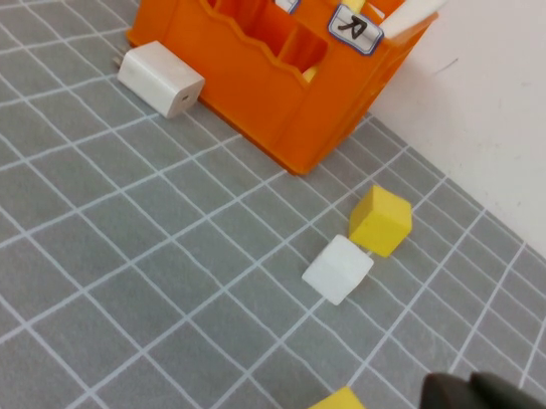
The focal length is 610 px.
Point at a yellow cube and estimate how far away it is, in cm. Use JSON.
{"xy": [381, 218], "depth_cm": 45.6}
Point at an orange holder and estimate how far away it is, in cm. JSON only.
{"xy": [251, 50], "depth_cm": 46.2}
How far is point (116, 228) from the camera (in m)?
0.377
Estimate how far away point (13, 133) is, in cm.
39.4
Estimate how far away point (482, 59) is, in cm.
56.1
